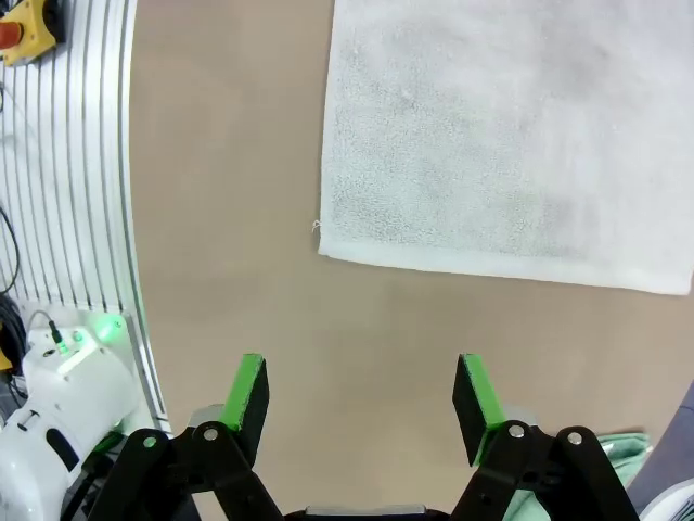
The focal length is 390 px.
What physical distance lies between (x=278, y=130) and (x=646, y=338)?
1.246 feet

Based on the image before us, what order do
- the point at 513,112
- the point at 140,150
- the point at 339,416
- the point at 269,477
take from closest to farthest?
1. the point at 513,112
2. the point at 140,150
3. the point at 339,416
4. the point at 269,477

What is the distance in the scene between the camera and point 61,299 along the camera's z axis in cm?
47.8

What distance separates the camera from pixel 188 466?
87 mm

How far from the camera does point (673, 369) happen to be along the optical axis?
31.7 cm

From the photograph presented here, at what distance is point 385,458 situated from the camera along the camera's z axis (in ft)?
1.189

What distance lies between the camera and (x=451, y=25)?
223 millimetres

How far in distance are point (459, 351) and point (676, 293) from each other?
0.230 meters

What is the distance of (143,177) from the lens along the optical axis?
271 mm

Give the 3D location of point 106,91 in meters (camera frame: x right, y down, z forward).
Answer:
(-0.290, -0.211, 0.374)

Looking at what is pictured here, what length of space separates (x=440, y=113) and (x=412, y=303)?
142 millimetres

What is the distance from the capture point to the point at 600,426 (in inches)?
13.52

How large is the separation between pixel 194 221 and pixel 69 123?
0.300 metres

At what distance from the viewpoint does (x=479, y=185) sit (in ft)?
0.863

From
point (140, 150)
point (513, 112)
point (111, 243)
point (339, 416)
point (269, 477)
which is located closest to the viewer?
point (513, 112)

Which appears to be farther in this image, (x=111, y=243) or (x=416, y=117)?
(x=111, y=243)

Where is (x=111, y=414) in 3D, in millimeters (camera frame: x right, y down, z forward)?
(-328, 201, 448)

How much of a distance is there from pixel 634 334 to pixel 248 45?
410 millimetres

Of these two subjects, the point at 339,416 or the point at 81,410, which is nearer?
the point at 339,416

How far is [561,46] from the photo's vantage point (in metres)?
0.221

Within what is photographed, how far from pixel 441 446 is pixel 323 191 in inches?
10.51

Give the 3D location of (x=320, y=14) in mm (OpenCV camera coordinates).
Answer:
(-19, -170, 225)
